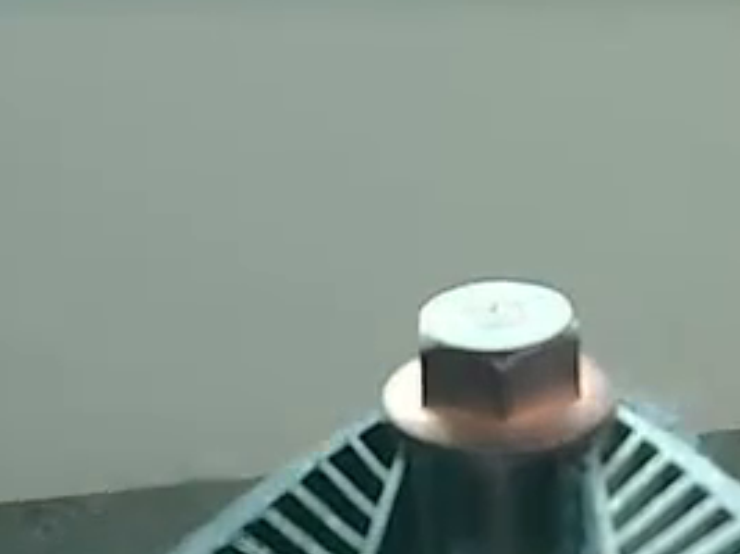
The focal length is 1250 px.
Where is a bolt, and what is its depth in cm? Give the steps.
Position in the image: (497, 369)
Edge pixels: (419, 350), (580, 350)
Size in the image = 580 - 419 = 161 px
Real size ≈ 1.4 cm
Distance = focal length * real size / size in the image = 1250 * 1.4 / 161 = 10.9 cm
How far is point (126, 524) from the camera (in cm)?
50.5
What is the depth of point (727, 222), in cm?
53.9
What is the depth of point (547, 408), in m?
0.110
